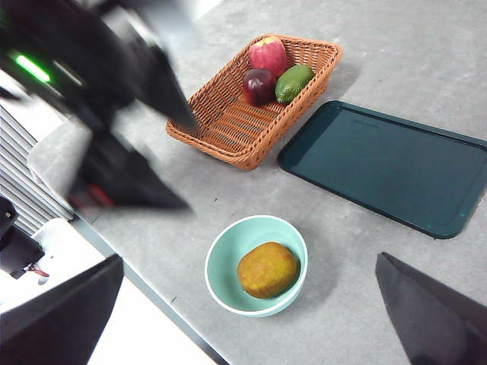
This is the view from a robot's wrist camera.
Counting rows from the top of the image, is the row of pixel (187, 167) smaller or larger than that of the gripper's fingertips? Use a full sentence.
The row number is smaller for pixel (187, 167).

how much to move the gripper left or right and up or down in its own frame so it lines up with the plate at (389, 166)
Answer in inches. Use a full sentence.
The alignment correction needed for the plate at (389, 166) in the tool frame is 8 inches right and 3 inches down.

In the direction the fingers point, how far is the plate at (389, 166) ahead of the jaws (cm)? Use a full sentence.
The remaining forward travel before the fingers are even with the plate at (389, 166) is 35 centimeters.

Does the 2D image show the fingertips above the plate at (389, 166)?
No.

